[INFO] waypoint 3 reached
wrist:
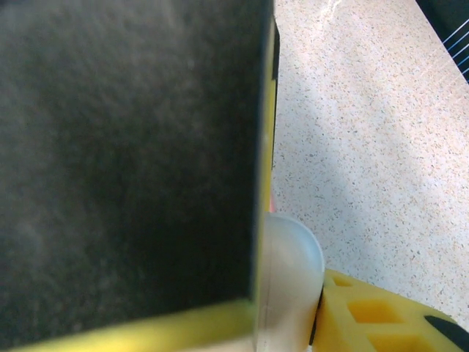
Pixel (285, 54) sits 16.6 inches from the camera.
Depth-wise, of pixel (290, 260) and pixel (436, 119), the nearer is pixel (290, 260).
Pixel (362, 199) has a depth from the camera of 13.8 inches.
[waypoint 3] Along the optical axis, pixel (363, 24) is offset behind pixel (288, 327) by 16.8 inches.
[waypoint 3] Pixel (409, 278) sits 12.7 inches from the camera.
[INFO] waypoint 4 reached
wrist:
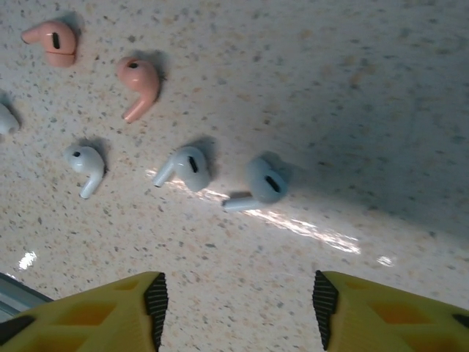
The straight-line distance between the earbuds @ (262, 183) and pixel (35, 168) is 5.9 inches.
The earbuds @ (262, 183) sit 4.8 inches from the camera.
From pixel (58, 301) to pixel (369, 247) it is 4.7 inches.
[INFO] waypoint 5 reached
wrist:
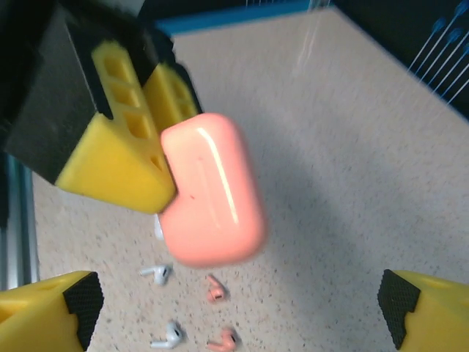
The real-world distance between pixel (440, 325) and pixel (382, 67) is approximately 25.1 inches.
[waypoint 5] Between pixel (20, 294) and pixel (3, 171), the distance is 16.5 inches.
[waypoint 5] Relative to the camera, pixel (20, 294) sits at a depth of 2.9 inches.
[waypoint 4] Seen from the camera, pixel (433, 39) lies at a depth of 4.0 inches.
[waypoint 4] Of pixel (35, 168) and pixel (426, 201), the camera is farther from pixel (35, 168).
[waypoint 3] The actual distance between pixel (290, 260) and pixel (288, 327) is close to 0.7 inches.
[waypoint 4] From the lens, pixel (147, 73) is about 5.0 inches away.
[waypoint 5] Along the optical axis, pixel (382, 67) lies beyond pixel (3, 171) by 7.7 inches.
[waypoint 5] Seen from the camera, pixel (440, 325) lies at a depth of 2.6 inches.
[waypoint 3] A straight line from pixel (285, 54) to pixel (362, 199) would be 9.2 inches long.
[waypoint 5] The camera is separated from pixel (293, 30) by 25.4 inches.
